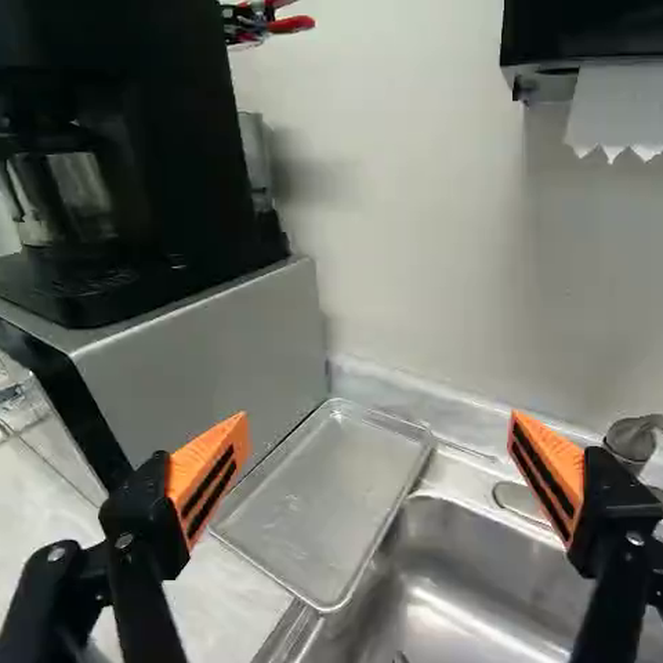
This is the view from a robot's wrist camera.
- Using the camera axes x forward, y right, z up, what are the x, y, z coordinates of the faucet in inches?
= (14.7, 11.5, -4.4)
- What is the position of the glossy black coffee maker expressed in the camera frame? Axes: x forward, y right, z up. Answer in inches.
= (11.9, -10.0, 9.0)
